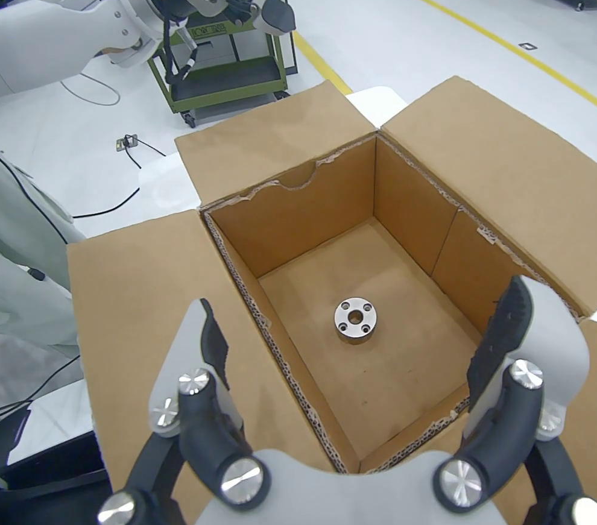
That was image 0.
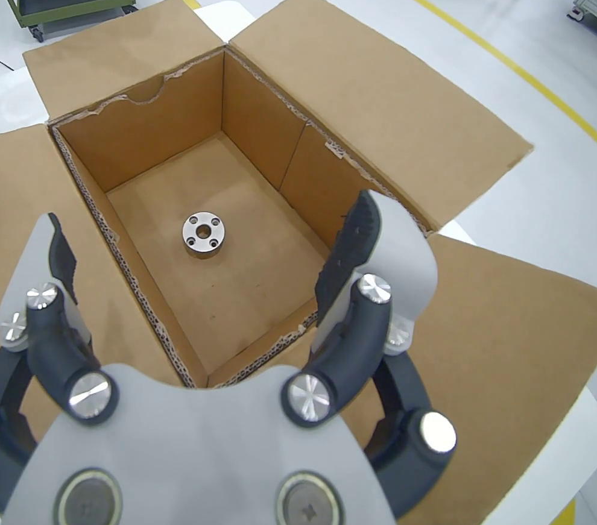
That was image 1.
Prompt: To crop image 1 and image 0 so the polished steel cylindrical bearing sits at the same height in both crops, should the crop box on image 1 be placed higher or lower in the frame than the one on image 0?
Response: higher

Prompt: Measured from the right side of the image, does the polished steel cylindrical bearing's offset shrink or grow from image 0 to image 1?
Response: grow

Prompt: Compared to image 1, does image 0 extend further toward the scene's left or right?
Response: left

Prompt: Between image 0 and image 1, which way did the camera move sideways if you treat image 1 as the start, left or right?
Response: left

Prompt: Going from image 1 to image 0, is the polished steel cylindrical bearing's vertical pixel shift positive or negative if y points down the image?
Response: positive

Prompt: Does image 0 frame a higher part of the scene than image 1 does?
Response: yes

